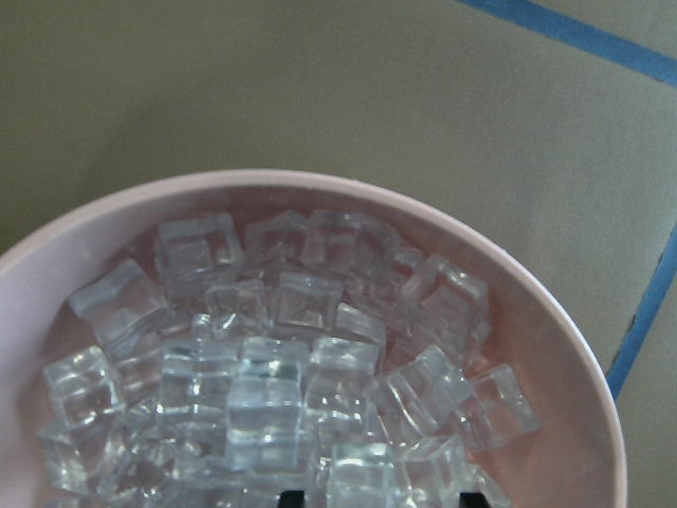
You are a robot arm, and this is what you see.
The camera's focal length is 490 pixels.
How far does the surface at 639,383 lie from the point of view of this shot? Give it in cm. 24 cm
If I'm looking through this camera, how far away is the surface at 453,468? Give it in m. 0.17 m
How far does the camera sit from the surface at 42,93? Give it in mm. 199 mm
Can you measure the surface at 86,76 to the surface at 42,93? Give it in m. 0.02 m
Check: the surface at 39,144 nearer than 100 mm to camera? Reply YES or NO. NO
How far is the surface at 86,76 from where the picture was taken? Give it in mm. 199 mm
